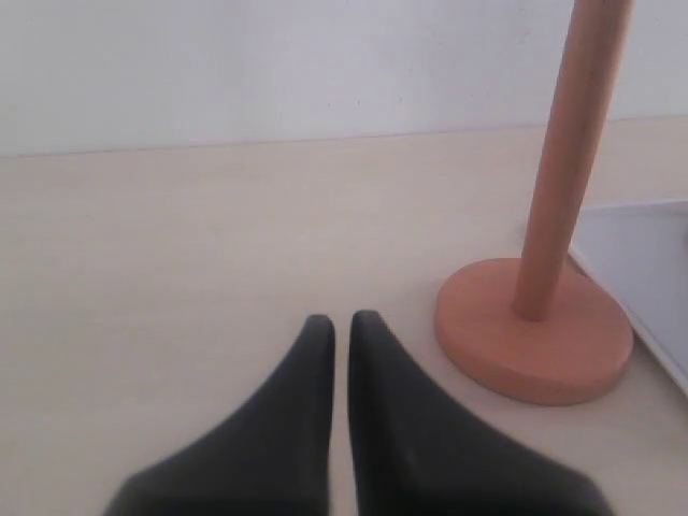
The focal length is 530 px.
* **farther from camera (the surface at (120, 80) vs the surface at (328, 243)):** the surface at (120, 80)
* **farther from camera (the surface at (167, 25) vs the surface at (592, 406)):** the surface at (167, 25)
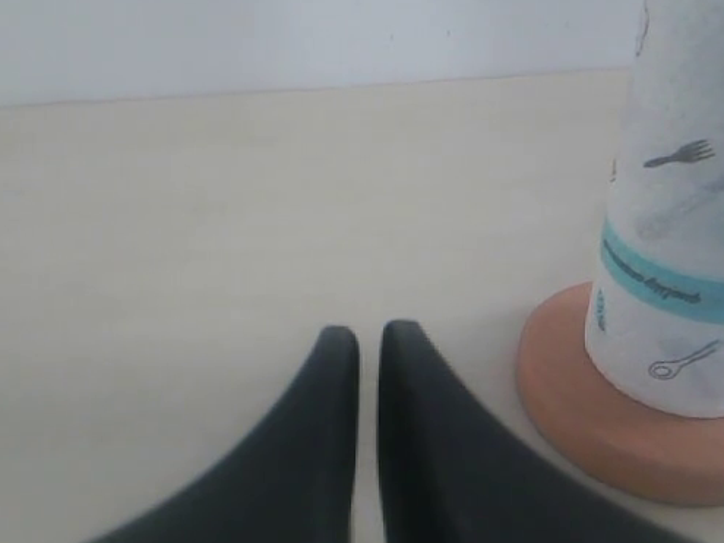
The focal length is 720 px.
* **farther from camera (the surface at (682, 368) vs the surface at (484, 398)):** the surface at (484, 398)
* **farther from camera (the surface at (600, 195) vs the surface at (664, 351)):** the surface at (600, 195)
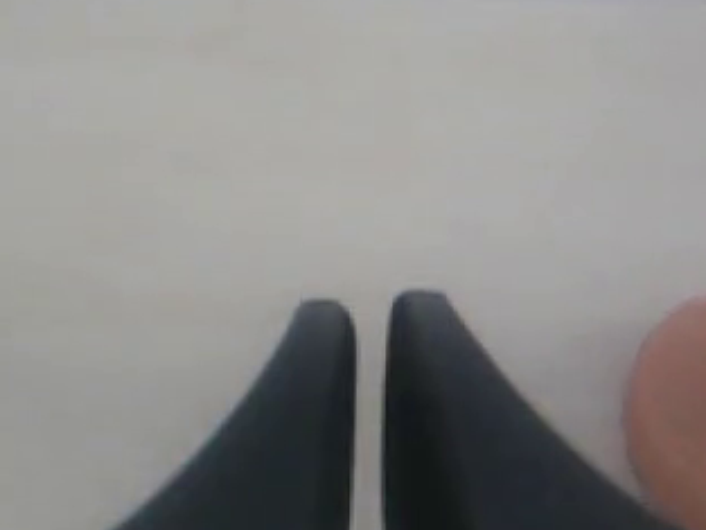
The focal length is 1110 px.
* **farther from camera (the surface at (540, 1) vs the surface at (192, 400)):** the surface at (540, 1)
